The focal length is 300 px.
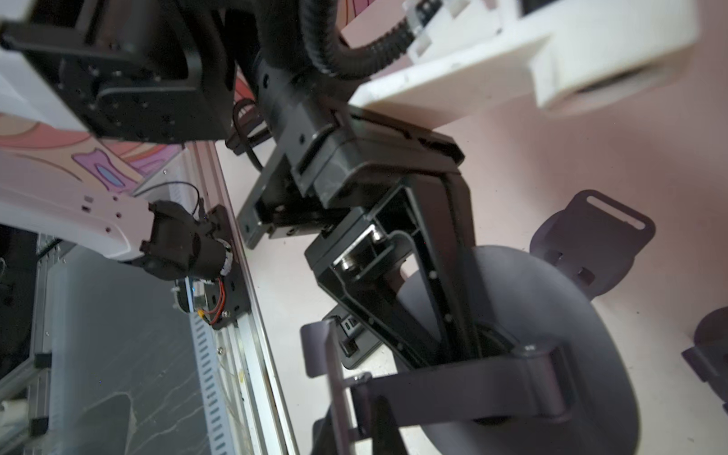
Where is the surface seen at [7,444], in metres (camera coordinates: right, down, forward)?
(-0.687, 0.392, 0.560)

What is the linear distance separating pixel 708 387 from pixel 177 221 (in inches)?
22.45

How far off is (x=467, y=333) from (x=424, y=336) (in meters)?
0.022

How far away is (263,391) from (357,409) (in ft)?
1.228

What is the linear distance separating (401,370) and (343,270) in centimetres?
4.8

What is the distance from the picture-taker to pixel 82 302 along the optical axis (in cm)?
63.3

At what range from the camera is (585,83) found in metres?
0.067

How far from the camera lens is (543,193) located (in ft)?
1.129

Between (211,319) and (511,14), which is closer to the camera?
(511,14)

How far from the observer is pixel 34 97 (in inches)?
5.90

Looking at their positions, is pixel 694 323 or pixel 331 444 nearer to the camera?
pixel 331 444

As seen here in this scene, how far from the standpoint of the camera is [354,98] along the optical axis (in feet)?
0.357

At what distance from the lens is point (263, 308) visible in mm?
448

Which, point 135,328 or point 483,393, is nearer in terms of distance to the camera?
point 483,393

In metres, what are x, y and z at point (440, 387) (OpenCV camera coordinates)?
(0.023, 0.046, 0.091)

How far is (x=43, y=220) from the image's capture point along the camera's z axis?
0.935ft

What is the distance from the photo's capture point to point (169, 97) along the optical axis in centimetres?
15.0

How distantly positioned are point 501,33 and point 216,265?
18.87 inches

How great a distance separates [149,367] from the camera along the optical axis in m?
0.497

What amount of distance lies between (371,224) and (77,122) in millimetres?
172

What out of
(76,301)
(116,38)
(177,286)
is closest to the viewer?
(116,38)

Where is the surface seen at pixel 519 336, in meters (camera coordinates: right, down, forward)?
(0.052, 0.034, 0.100)

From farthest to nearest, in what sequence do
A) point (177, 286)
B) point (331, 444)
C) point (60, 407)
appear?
point (60, 407)
point (177, 286)
point (331, 444)
